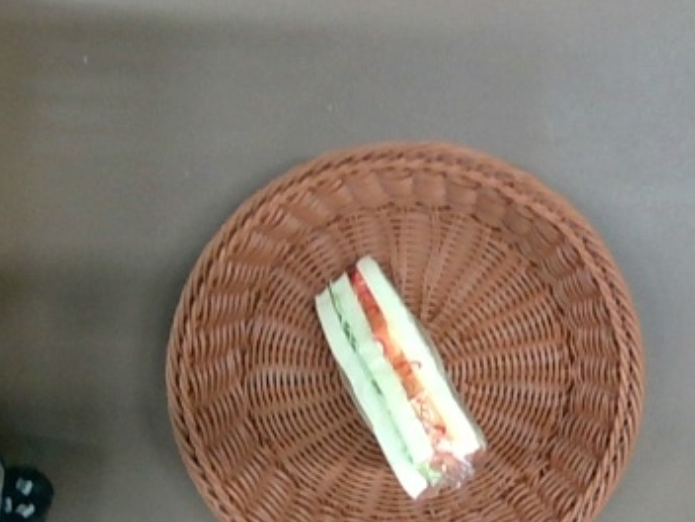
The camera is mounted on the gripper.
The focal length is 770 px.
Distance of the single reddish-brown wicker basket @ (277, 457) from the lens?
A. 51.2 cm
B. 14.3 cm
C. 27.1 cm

A

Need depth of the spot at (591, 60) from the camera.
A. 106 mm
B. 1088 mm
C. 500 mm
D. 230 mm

C

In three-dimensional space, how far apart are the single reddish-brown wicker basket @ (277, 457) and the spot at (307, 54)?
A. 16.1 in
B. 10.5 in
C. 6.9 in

B

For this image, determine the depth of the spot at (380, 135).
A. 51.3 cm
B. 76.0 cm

A

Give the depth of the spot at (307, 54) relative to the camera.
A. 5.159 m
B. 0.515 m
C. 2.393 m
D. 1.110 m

B

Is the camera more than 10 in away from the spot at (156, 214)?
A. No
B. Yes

B

